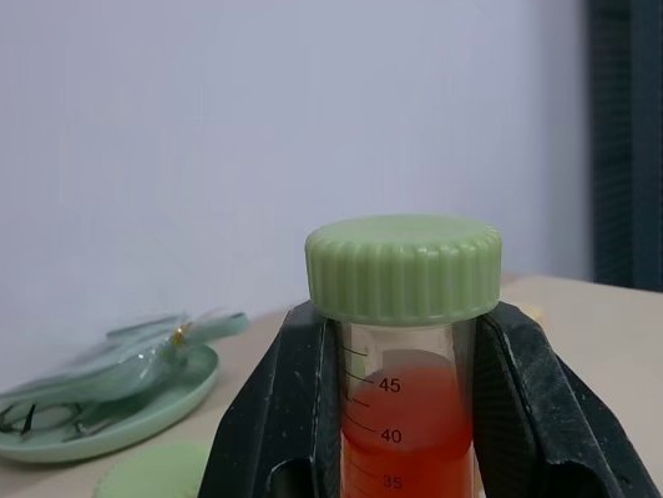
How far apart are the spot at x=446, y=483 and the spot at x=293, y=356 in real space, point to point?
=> 0.04 m
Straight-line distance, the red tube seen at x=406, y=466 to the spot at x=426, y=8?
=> 0.83 m
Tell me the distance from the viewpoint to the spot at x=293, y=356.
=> 0.07 m
